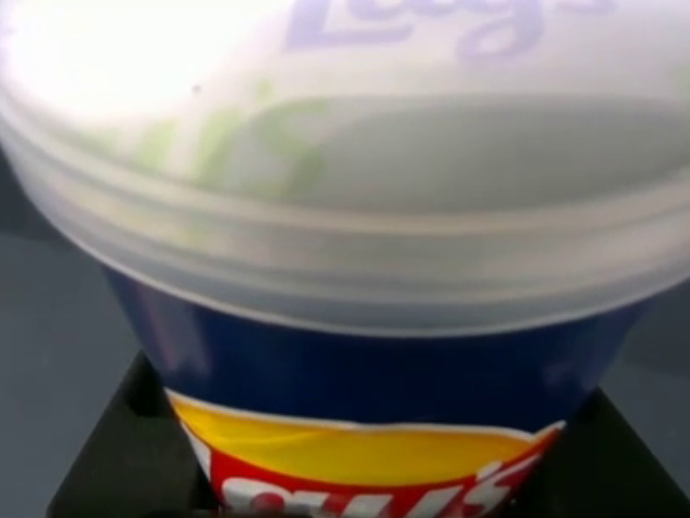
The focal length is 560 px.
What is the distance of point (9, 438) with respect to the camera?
21.9 cm

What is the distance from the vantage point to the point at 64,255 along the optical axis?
28.4 cm

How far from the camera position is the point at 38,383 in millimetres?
237

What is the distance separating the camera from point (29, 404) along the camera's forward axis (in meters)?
0.23

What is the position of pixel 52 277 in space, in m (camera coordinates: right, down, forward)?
(-0.148, 0.010, 0.275)

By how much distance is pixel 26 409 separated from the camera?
22.8cm

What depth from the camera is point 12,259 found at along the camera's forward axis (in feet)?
0.92

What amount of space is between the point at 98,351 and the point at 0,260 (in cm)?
8.2

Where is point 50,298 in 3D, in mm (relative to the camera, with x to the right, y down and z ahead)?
(-145, 20, 267)

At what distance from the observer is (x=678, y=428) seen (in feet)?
0.83

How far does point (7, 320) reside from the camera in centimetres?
25.6

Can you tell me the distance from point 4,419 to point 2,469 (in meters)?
0.02

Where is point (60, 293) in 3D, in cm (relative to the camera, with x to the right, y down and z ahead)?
(-14.1, 1.7, 27.0)

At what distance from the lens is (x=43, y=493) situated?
8.16 inches
